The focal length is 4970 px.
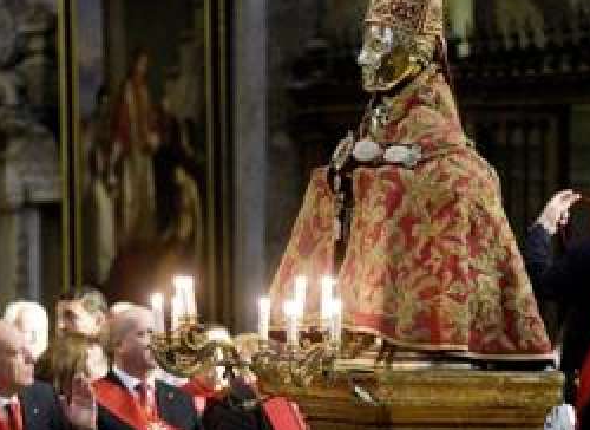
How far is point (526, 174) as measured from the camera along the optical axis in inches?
1072

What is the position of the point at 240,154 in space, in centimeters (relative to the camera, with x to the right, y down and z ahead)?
(-33, -37, 3002)

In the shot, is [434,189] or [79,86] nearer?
[434,189]

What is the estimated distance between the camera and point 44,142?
32849 mm

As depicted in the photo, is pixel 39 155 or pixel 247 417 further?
pixel 39 155

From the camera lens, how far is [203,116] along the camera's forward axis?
30.1m

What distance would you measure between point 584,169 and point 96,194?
4.14m

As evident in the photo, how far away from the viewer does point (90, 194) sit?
104 feet

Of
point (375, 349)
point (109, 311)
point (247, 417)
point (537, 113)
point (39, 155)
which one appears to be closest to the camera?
point (375, 349)

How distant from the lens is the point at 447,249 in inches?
539

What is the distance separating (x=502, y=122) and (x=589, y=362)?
39.2ft

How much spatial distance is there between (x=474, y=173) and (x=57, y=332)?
9.08 metres

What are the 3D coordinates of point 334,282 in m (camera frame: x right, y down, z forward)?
(0.11, 0.18, 13.50)

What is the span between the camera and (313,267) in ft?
46.8

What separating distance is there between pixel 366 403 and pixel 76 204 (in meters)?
18.6

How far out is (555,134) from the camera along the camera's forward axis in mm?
26989

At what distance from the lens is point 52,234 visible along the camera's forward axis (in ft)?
109

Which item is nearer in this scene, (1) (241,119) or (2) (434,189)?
(2) (434,189)

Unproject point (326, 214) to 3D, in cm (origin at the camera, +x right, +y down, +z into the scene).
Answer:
(9, 0, 1434)

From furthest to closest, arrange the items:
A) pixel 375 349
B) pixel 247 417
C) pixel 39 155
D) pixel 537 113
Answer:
pixel 39 155 > pixel 537 113 > pixel 247 417 > pixel 375 349

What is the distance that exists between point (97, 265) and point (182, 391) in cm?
1237

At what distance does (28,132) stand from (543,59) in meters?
6.36

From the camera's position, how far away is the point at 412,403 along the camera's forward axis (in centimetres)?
1327
